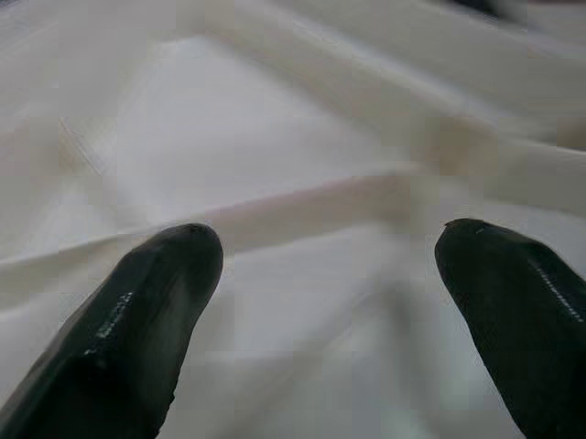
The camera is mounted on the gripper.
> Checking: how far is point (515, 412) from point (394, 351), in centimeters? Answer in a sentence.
Point (394, 351) lies at a distance from point (515, 412) of about 4.7 centimeters.
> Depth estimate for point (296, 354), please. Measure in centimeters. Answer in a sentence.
Point (296, 354) appears at a camera distance of 11.5 centimeters.
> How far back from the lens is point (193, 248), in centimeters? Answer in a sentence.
The distance between the lens and point (193, 248) is 8.0 centimeters.
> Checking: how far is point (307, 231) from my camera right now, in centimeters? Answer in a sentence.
Looking through the camera, point (307, 231) is about 14.0 centimeters away.
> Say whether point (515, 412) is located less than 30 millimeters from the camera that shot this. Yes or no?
no
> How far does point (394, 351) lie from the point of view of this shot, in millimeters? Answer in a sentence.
Point (394, 351) lies at roughly 116 millimeters from the camera.
